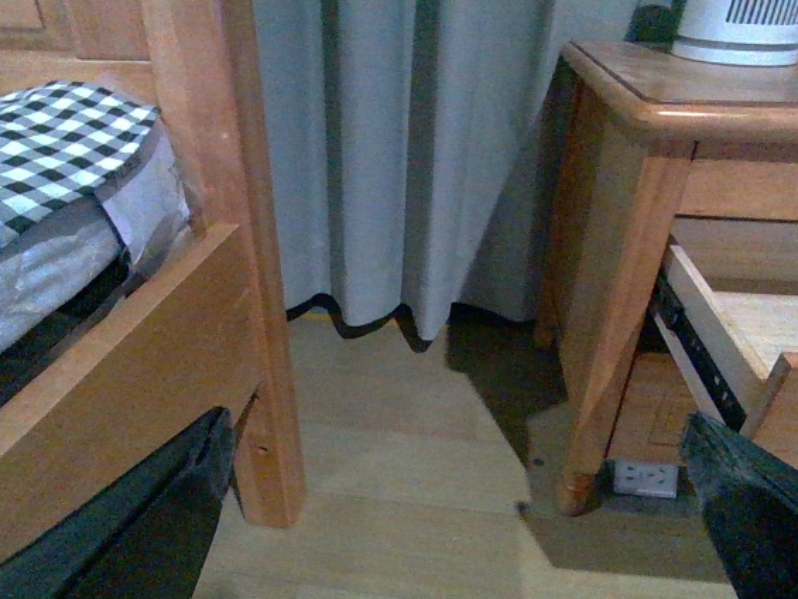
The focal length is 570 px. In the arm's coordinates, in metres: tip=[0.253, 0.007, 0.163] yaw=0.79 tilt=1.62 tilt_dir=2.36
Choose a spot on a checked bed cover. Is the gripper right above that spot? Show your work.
Checked bed cover: at (38, 144)
Spot straight below the gripper: below the image
Gap right in the image ≈ -0.222 m
Gap up in the image ≈ 0.253 m
Image right, in the arm's axes = (cos(yaw), sin(yaw)) = (cos(0.79), sin(0.79)) = (0.704, 0.710)
Image up, in the arm's axes = (-sin(yaw), cos(yaw)) = (-0.710, 0.704)
Move = gap right × image right + gap up × image up = -0.222 × (0.704, 0.710) + 0.253 × (-0.710, 0.704) = (-0.336, 0.020) m
New position = tip + move = (0.253, 0.007) + (-0.336, 0.020) = (-0.083, 0.027) m
Length of the move = √((-0.336)² + 0.020²) = 0.337 m
Lined up (within 0.02 m)? 0.337 ≥ 0.02, so no
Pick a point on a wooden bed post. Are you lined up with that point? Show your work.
Wooden bed post: at (230, 180)
Spot straight below the gripper: below the image
Gap right in the image ≈ -0.140 m
Gap up in the image ≈ 0.344 m
Image right, in the arm's axes = (cos(yaw), sin(yaw)) = (cos(0.79), sin(0.79)) = (0.704, 0.710)
Image up, in the arm's axes = (-sin(yaw), cos(yaw)) = (-0.710, 0.704)
Move = gap right × image right + gap up × image up = -0.140 × (0.704, 0.710) + 0.344 × (-0.710, 0.704) = (-0.343, 0.143) m
New position = tip + move = (0.253, 0.007) + (-0.343, 0.143) = (-0.090, 0.150) m
Length of the move = √((-0.343)² + 0.143²) = 0.372 m
Lined up (within 0.02 m)? 0.372 ≥ 0.02, so no
